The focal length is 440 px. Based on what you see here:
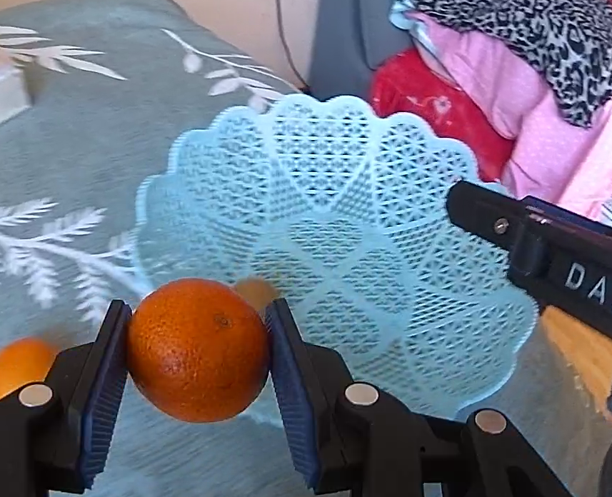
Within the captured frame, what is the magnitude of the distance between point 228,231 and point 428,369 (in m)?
0.142

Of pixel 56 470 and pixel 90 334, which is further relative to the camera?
pixel 90 334

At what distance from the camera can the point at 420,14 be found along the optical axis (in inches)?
49.06

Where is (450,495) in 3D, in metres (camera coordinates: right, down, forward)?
(0.030, 0.047, 0.073)

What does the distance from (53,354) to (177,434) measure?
7.0cm

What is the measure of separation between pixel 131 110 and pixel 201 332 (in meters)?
0.299

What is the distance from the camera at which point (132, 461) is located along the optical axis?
0.176 m

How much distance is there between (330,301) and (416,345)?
0.186ft

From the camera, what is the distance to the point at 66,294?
0.725ft

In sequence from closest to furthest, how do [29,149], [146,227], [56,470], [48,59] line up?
1. [56,470]
2. [146,227]
3. [29,149]
4. [48,59]

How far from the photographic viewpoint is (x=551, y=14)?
3.157 feet

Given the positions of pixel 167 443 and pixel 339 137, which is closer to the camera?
pixel 167 443

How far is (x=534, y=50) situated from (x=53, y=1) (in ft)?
3.701

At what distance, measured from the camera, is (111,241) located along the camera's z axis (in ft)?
0.830

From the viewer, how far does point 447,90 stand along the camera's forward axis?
1283 mm

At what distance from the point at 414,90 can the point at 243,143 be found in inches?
48.01

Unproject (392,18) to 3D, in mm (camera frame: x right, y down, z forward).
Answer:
(325, -743, 1315)

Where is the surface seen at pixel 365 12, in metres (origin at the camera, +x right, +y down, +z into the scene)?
(0.239, -0.776, 1.330)

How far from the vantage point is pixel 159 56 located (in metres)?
0.401

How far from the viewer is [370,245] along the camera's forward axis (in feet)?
0.926

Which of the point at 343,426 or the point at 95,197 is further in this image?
the point at 95,197

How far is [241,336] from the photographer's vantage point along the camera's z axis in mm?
103

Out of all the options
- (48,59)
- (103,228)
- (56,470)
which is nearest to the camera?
(56,470)
